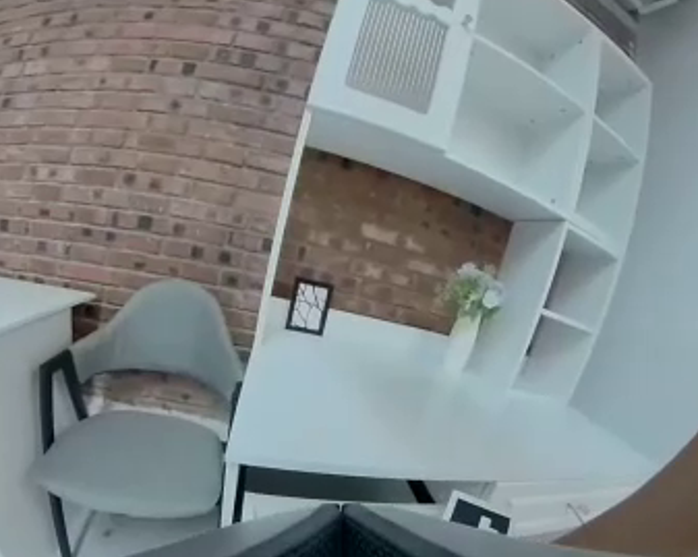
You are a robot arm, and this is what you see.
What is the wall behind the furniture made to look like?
Reddish-brown brick
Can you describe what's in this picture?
A white desk with shelves and a cabinet above it holds a vase of flowers and a small black-framed item, with a grey chair beside it in front of a brick wall.
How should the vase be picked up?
Grip it gently around its body and keep it upright, without squeezing the flowers.
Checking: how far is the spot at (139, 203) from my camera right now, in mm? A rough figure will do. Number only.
824
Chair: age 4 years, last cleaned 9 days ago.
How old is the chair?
4 years
